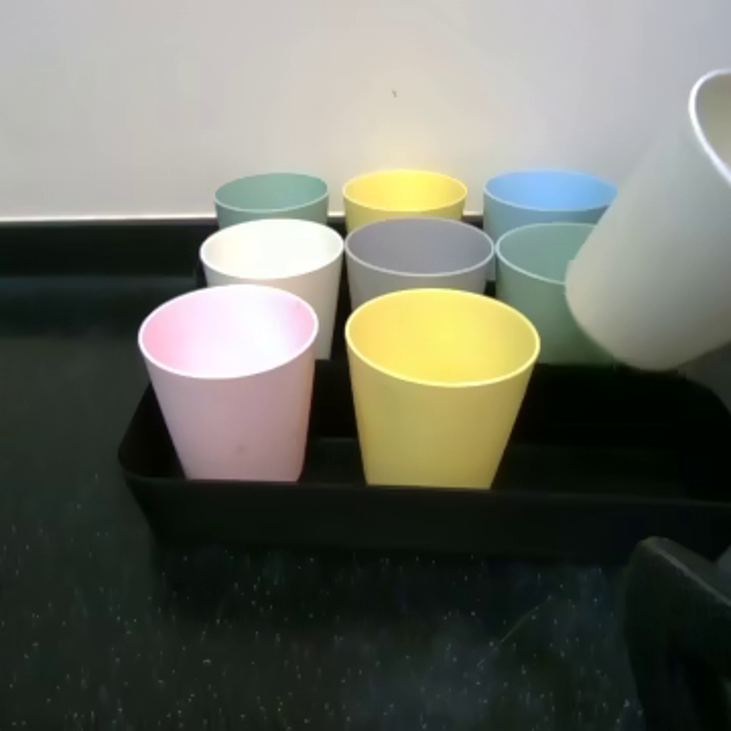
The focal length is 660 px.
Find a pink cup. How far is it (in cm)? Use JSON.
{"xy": [228, 338], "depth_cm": 30.0}
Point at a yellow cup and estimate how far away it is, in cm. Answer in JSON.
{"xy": [443, 346], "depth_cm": 29.3}
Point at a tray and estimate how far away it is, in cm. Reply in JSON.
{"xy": [634, 466], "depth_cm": 31.2}
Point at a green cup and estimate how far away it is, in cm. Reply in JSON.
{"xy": [539, 246], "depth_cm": 33.6}
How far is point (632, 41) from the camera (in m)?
0.393
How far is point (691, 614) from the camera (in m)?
0.081
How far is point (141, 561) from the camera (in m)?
0.287
